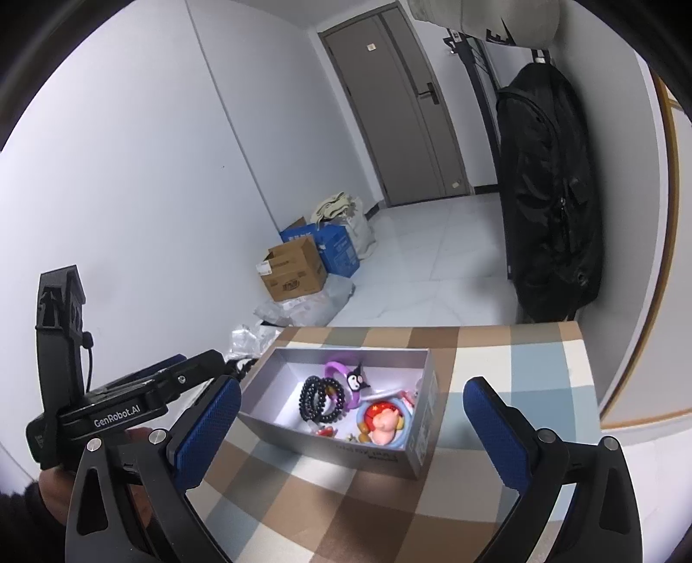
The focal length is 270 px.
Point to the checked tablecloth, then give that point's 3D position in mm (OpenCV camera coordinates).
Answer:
(519, 346), at (179, 49, 245)

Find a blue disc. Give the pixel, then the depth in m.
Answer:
(384, 422), 0.212 m

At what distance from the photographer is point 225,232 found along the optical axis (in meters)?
1.08

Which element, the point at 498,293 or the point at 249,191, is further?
the point at 249,191

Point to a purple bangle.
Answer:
[335, 368]

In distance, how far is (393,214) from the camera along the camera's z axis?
2239 mm

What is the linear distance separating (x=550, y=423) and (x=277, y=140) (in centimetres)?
171.4

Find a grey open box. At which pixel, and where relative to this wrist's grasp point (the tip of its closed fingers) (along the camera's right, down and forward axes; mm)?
(328, 446), offset (-20, 74, 53)

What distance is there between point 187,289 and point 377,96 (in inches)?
84.74

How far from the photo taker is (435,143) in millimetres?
1929

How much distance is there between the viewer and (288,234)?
4.504 ft

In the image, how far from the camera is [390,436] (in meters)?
0.21

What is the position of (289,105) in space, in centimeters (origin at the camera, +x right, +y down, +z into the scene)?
(-43.5, -133.4, 142.2)

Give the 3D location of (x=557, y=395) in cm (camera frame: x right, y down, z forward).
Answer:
(18.5, 8.5, 17.9)

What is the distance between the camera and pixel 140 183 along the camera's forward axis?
2.323 ft

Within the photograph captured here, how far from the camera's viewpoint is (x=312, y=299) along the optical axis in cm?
116.1

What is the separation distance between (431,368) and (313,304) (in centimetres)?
95.8

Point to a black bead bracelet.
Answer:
(307, 398)

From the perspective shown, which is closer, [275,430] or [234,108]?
[275,430]

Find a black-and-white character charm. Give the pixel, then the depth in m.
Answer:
[358, 379], 0.248 m

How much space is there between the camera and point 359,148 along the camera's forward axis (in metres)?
2.19

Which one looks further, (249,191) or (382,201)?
(382,201)

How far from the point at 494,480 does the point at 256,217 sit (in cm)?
136.7
